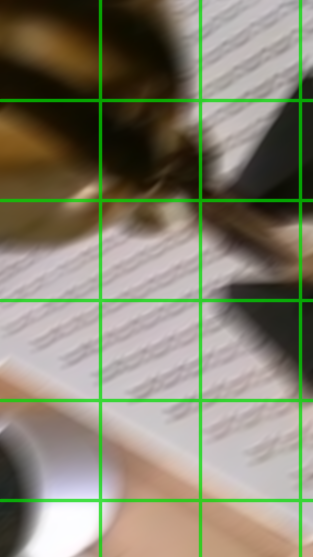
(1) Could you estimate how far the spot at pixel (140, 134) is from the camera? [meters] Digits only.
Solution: 0.076
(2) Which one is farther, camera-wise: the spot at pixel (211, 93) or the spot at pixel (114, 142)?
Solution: spot at pixel (211, 93)
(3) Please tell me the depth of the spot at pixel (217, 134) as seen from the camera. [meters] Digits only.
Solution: 0.238
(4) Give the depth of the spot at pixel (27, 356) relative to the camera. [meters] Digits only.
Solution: 0.263
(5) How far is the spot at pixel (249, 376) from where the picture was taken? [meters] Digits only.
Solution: 0.218
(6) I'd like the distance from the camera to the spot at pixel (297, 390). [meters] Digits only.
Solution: 0.209
